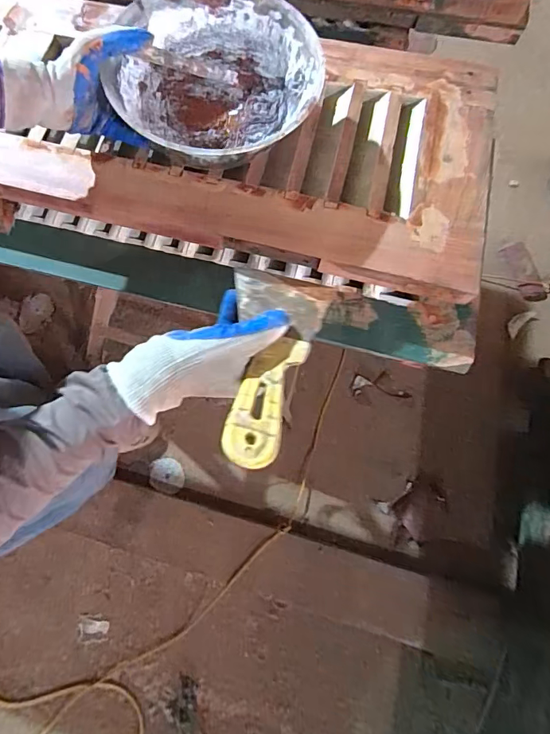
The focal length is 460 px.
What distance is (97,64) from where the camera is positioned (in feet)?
1.184

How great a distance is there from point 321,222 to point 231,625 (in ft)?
3.403

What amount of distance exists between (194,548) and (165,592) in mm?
121

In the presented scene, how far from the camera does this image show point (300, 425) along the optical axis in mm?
1268

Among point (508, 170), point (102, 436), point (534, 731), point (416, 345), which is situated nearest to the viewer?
point (102, 436)

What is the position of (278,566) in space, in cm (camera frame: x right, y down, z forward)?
(-0.5, 44.9, 117.0)

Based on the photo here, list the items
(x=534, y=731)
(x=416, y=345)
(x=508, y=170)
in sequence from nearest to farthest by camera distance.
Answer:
(x=416, y=345)
(x=534, y=731)
(x=508, y=170)

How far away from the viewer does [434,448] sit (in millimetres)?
1268

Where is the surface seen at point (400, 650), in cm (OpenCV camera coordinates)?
(25.8, 59.3, 115.1)

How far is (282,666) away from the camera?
3.827 ft

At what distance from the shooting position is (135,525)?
1.148 meters

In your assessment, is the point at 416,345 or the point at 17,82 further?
the point at 416,345

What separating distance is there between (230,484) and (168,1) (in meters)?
1.060

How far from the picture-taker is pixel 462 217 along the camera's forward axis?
0.466 meters

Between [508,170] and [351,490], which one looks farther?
[508,170]

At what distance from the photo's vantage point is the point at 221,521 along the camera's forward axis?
1.159 meters

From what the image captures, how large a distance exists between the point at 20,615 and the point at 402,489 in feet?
3.202

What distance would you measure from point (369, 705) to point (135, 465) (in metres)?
0.733

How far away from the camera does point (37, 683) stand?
113.0cm

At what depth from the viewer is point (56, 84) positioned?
359mm

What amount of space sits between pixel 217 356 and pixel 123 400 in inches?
3.02

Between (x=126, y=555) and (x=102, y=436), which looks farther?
(x=126, y=555)

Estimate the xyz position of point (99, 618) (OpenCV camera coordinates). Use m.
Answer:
(-0.429, 0.585, 1.165)
